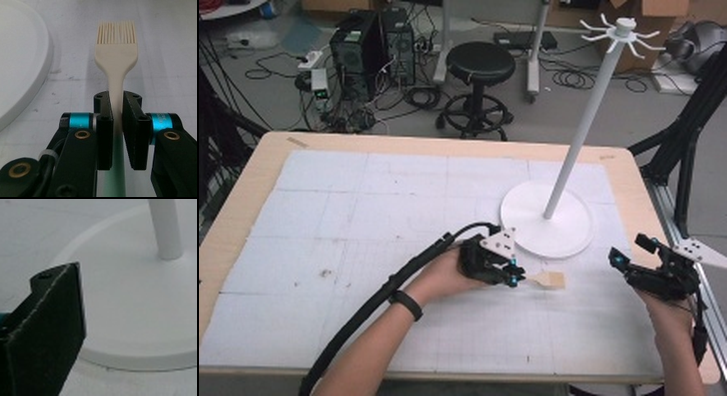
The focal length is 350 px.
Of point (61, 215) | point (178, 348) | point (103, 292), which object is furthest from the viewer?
point (61, 215)

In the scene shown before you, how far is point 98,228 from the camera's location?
13.08 inches

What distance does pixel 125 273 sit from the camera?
0.263 metres

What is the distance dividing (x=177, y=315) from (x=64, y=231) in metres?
0.199

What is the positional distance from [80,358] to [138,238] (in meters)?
0.123

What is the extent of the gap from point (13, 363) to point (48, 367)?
0.014 m

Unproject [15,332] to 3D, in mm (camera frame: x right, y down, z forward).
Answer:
(-15, 6, 72)

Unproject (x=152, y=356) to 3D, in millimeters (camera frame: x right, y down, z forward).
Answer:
(30, 32, 192)

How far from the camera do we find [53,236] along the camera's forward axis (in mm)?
372

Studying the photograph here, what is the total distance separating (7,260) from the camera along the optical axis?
356 millimetres

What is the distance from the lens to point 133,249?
28.6 centimetres

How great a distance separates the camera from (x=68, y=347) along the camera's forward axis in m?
0.093

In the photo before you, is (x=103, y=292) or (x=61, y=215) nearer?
(x=103, y=292)

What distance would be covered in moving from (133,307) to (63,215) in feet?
0.708

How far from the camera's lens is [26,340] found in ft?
0.246

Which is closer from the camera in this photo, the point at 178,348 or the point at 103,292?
the point at 178,348

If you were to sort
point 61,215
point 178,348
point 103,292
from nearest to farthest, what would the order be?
point 178,348, point 103,292, point 61,215

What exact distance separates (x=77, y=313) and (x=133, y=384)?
4.26 inches

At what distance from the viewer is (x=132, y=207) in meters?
0.349

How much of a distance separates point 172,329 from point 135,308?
0.109ft

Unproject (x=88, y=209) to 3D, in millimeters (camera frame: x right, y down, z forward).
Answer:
(-10, -101, 406)

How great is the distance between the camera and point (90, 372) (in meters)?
0.212
